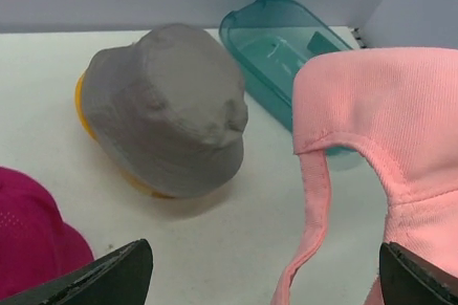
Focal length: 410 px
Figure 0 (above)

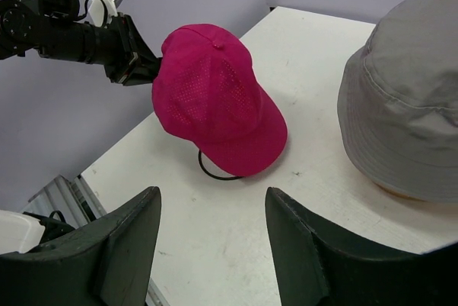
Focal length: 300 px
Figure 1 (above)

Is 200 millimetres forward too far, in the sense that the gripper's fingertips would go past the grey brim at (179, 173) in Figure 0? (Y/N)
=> N
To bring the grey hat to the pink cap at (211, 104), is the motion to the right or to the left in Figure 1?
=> left
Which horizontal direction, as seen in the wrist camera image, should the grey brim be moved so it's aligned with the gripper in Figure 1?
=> left
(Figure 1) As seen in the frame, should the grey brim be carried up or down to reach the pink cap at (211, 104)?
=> up
